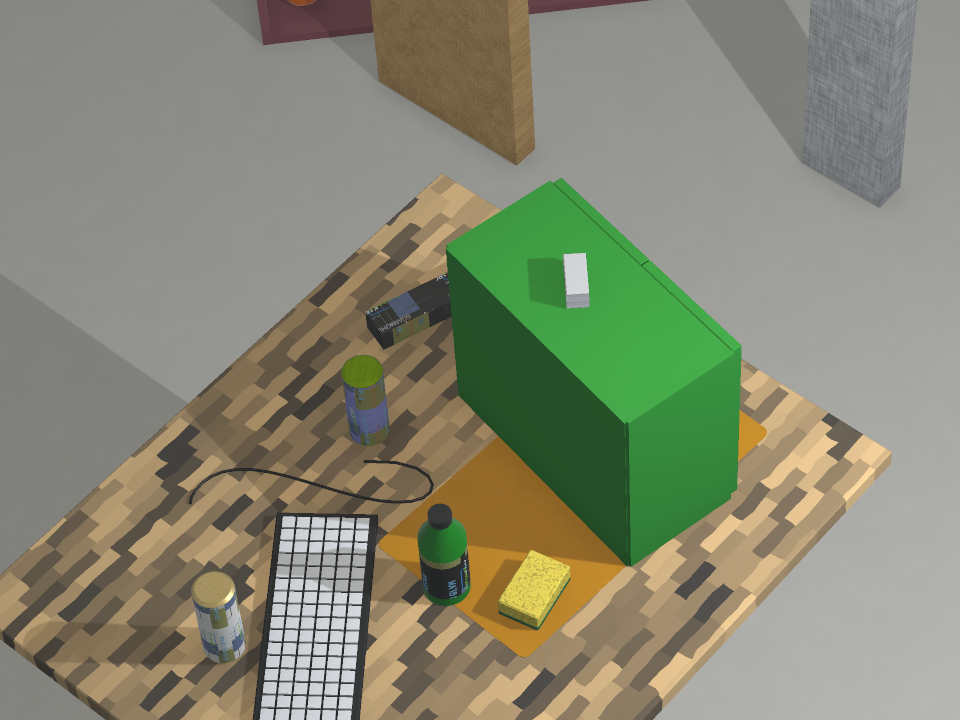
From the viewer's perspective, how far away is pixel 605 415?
3.741 m

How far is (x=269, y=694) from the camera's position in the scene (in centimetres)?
384.0

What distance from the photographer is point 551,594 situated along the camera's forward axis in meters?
3.891

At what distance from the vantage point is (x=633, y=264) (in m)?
3.853

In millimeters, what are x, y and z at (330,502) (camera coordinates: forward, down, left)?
(4029, 183, 192)

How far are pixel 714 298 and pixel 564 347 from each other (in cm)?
149.6

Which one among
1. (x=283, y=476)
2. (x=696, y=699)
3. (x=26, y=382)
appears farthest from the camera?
(x=26, y=382)

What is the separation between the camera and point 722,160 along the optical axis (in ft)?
17.814

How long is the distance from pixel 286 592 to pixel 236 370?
0.376 metres

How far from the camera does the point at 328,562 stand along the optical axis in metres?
3.951

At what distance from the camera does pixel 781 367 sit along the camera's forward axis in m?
5.149

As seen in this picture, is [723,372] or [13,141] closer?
[723,372]

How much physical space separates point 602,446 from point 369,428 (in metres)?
0.381

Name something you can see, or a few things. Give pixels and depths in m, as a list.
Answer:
- can (218, 617): 3.801 m
- keyboard (316, 617): 3.905 m

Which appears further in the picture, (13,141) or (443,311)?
(13,141)

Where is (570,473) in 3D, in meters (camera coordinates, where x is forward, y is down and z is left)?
(3.937, 0.143, -0.114)

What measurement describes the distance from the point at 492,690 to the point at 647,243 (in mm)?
1620

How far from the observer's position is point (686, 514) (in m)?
3.951
